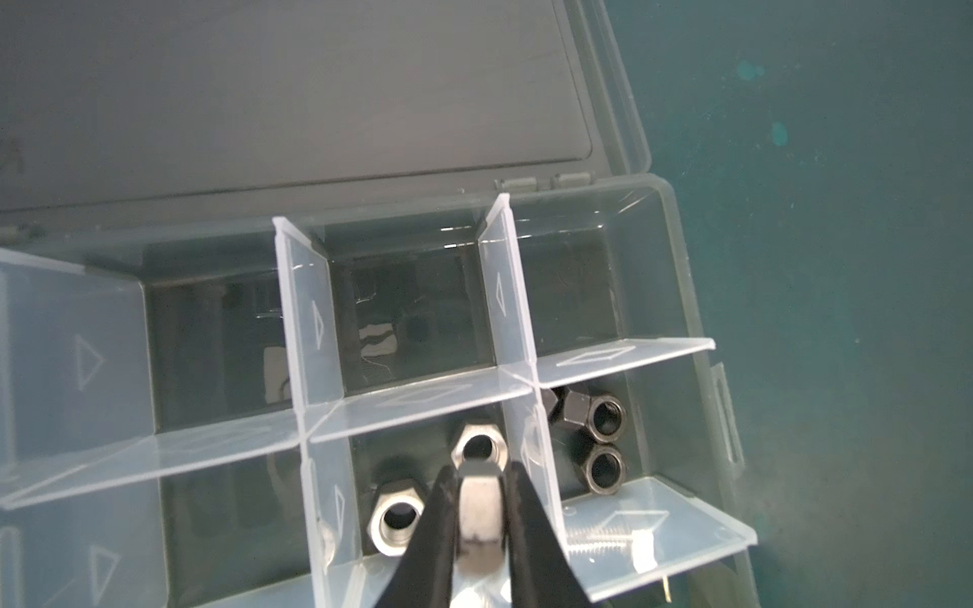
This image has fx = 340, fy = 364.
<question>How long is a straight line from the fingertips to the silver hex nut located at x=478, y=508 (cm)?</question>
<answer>1.5 cm</answer>
